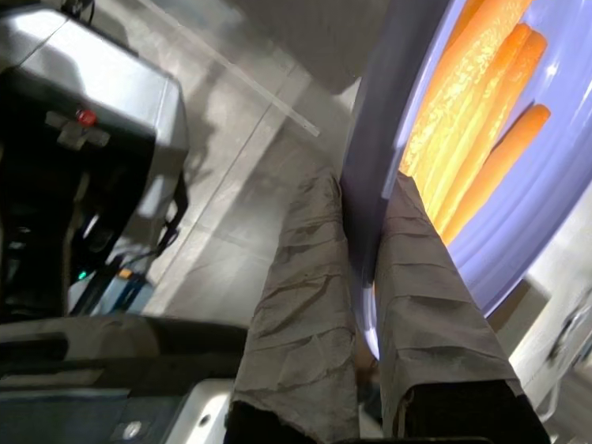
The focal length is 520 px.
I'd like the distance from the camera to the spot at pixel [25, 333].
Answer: Looks like 60.4 centimeters.
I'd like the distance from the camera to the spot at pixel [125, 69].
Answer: Looks like 80.3 centimeters.
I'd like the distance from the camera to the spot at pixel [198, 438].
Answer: Looks like 40.5 centimeters.
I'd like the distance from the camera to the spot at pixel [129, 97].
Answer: Looks like 83.3 centimeters.
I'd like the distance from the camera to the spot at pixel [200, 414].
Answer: Looks like 39.6 centimeters.
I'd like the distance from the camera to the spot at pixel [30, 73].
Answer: Looks like 72.7 centimeters.
